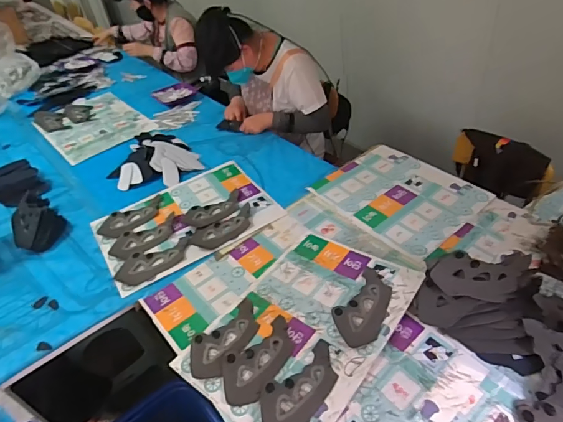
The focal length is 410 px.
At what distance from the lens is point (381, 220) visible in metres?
1.279

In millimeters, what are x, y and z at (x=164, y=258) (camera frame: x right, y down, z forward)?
(-347, 142, 1261)

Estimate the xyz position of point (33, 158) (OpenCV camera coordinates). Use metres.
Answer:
(-1.055, -0.225, 1.846)

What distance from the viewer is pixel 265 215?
53.26 inches

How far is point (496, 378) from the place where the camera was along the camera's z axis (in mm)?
863

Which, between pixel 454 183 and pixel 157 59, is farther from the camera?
pixel 157 59

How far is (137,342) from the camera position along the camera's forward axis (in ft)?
5.838

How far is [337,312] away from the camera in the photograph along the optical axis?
40.51 inches

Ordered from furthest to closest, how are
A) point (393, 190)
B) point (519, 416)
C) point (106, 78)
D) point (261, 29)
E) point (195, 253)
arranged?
point (106, 78) > point (261, 29) > point (393, 190) > point (195, 253) > point (519, 416)

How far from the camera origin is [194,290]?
1.156 m

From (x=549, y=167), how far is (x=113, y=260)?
159.9cm

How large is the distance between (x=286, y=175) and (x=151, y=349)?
966mm

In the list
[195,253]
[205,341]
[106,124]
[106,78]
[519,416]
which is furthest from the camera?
[106,78]

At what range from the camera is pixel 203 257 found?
4.097 ft

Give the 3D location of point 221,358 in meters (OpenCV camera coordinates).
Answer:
(-0.139, 0.345, 0.979)

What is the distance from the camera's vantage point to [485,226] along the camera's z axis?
123.2 centimetres

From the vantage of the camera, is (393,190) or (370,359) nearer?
(370,359)

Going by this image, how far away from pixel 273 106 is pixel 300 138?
0.859ft

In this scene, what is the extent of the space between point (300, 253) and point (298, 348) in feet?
1.003

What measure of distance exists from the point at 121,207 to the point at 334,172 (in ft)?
2.521

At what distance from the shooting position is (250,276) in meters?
1.181

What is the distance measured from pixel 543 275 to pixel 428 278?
35.6 centimetres

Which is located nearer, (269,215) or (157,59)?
(269,215)
